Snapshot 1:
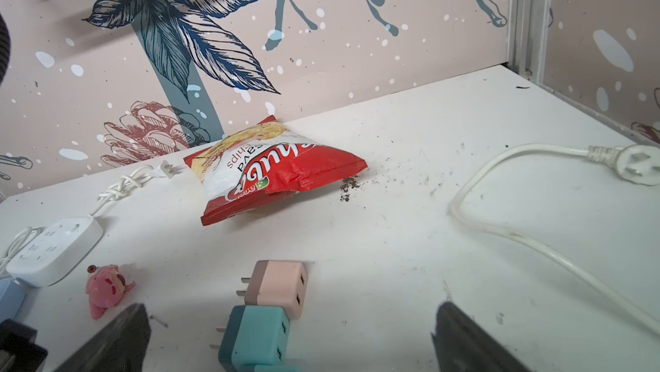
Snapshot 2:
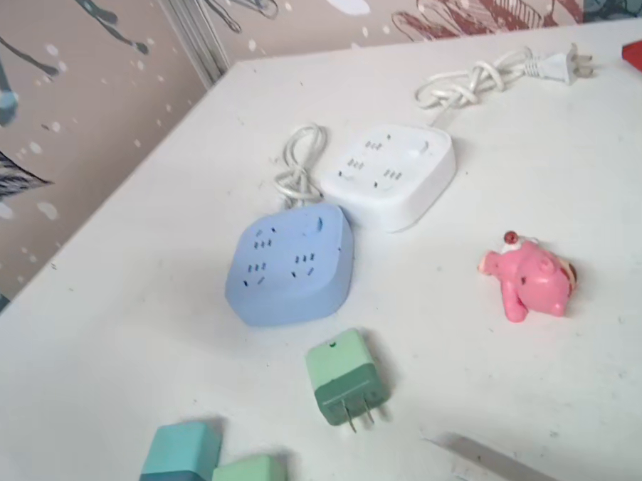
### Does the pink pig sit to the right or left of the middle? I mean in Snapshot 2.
right

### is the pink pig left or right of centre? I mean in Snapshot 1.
left

